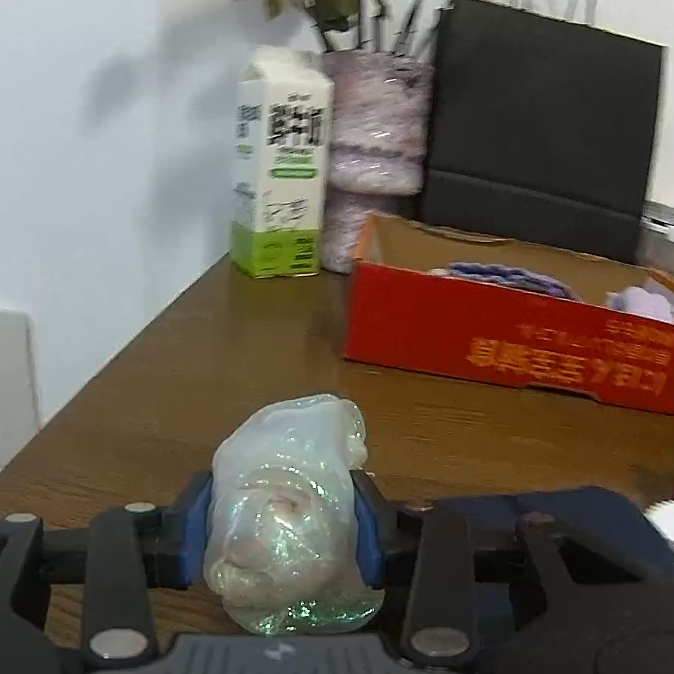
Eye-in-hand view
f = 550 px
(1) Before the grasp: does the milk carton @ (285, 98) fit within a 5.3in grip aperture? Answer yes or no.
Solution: Yes
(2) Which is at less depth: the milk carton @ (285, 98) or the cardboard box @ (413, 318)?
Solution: The cardboard box is closer to the camera.
